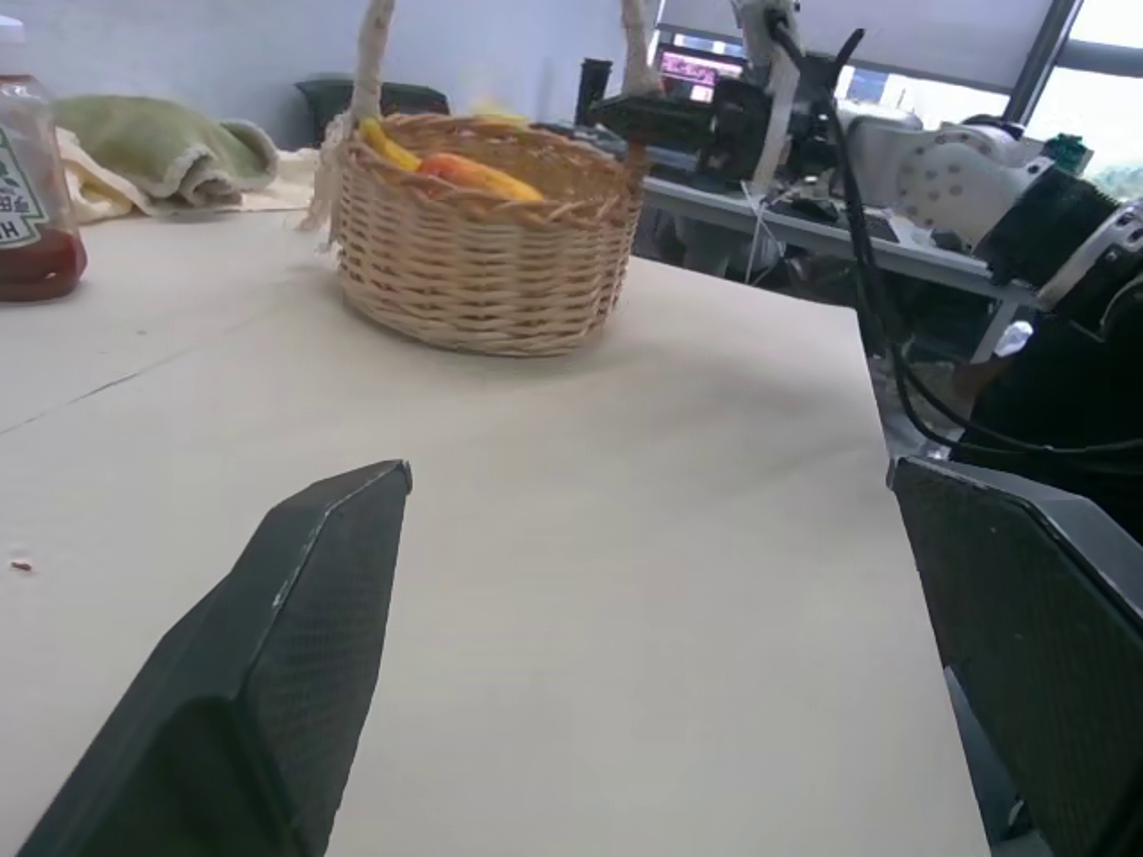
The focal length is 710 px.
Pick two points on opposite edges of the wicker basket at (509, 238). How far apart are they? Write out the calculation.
Real size: about 18.4 cm
Edges: (334, 216), (630, 254)
Apparent size = sqrt((630 - 334)^2 + (254 - 216)^2) = 298 px
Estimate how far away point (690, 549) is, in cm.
30.7
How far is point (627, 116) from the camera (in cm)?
41.6
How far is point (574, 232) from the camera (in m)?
0.400
